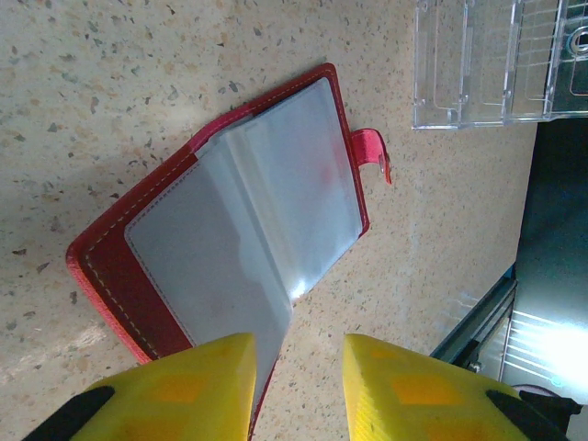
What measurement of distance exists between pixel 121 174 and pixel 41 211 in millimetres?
26

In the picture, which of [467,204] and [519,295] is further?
[519,295]

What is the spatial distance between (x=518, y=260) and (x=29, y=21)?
0.74 metres

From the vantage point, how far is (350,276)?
0.773 feet

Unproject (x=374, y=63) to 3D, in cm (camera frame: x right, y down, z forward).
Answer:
(4.8, -9.3, 21.3)

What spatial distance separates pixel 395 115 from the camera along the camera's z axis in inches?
9.48

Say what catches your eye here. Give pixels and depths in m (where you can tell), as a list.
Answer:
- card holder [115, 285]: 0.090 m
- clear case [478, 64]

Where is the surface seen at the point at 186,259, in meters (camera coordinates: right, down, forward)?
(-0.035, 0.013, 0.115)

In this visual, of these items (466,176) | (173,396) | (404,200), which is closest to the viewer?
(173,396)

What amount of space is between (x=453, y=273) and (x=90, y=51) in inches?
14.89

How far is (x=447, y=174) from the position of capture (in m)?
0.32

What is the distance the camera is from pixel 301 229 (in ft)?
0.58

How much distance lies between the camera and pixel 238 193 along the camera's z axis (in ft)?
0.47

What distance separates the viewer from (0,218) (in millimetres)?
99

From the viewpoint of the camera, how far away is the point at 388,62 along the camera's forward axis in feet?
0.73

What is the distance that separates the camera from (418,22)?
24.0 cm

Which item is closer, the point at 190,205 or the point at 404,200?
the point at 190,205

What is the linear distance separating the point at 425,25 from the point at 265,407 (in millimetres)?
268
